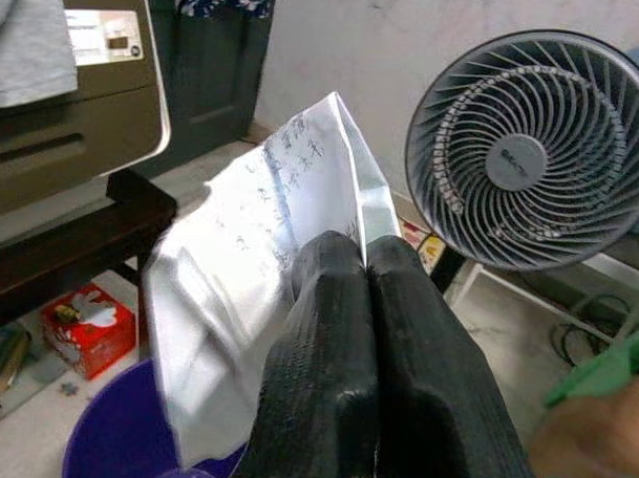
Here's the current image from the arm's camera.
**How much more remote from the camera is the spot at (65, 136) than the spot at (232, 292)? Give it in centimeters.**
31.4

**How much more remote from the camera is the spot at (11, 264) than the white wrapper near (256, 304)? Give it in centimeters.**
37.5

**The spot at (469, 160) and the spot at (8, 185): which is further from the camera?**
spot at (469, 160)

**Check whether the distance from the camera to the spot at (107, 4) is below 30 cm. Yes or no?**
no

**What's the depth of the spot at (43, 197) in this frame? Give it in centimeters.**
43.3

